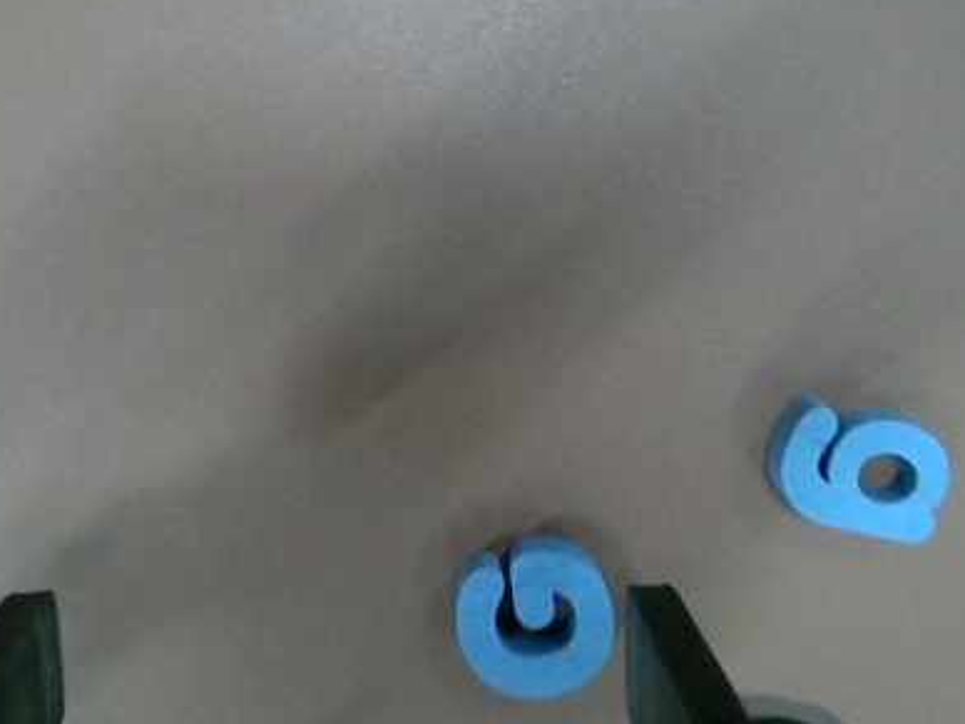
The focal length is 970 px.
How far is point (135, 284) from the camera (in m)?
0.189
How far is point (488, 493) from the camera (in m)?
0.194
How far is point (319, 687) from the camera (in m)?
0.201
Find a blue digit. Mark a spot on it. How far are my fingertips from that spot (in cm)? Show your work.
Where the fingertips would meet: at (344, 603), depth ≈ 16.4 cm
Blue digit: at (543, 653), depth ≈ 19.2 cm
Forward = object depth − fingertip depth = 19.2 − 16.4 = 2.8 cm
Right of the fingertips ≈ 3.8 cm
Down from the fingertips ≈ 2.0 cm
Straight-line distance = √(forward² + right² + down²) = √(2.8² + 3.8² + 2.0²) = 5.1 cm
